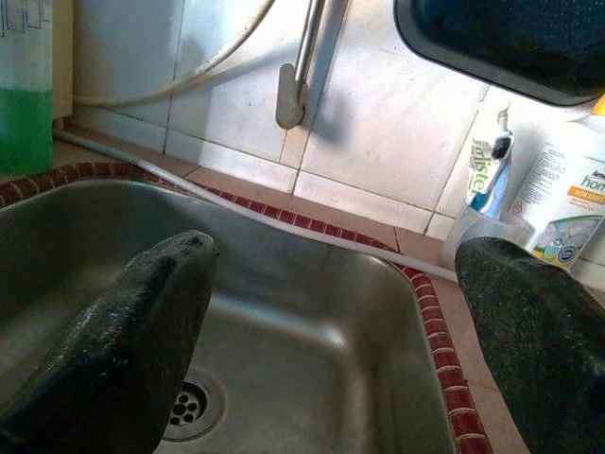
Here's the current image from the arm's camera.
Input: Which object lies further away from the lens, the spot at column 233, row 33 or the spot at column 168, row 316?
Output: the spot at column 233, row 33
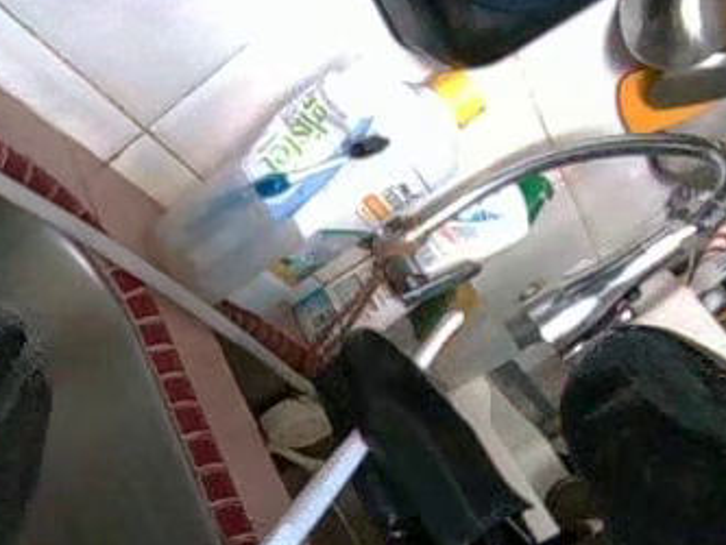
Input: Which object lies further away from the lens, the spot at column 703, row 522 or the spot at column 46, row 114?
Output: the spot at column 46, row 114
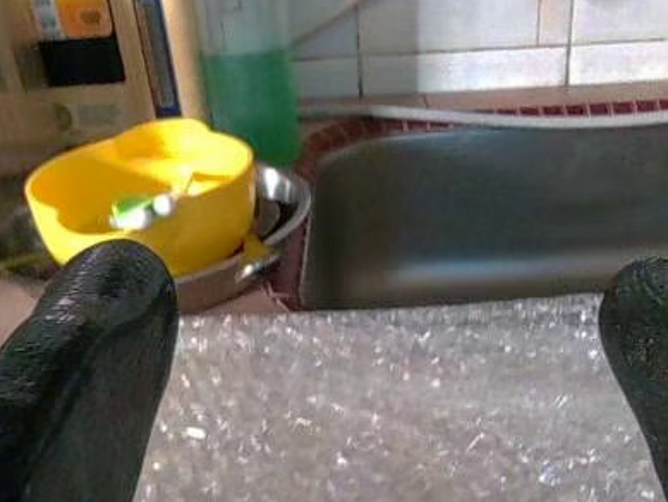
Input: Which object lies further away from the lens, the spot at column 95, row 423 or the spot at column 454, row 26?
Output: the spot at column 454, row 26
